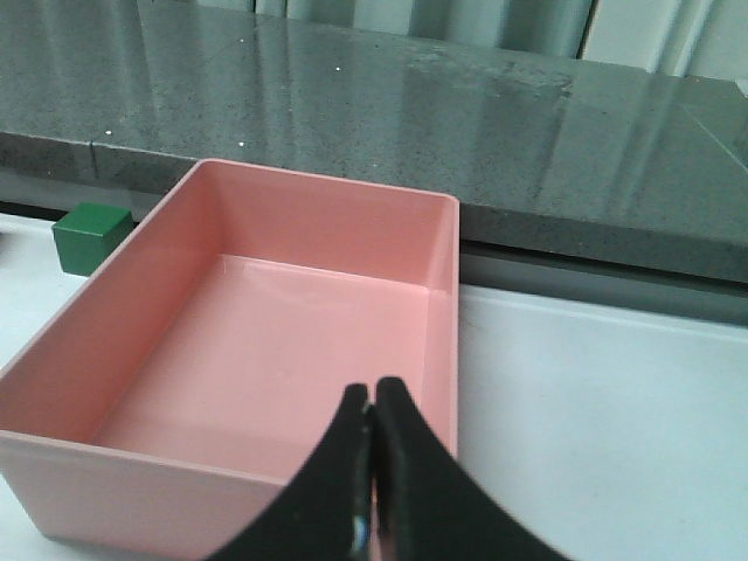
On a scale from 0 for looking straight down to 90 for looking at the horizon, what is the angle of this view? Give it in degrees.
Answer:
54
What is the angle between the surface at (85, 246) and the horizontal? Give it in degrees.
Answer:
89
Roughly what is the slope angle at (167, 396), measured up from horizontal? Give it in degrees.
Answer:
0
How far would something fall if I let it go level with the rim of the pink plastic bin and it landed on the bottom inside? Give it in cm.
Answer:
10
